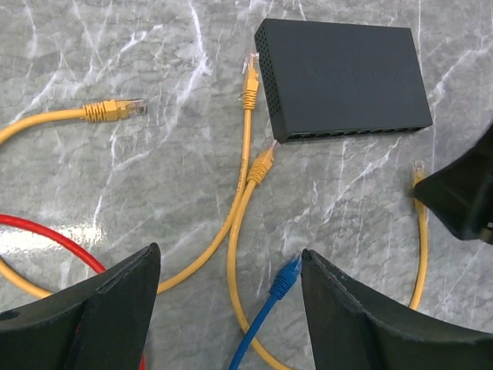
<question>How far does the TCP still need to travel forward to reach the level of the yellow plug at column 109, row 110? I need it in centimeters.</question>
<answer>About 12.7 centimeters.</answer>
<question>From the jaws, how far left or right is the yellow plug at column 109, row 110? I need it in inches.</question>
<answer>3.5 inches left.</answer>
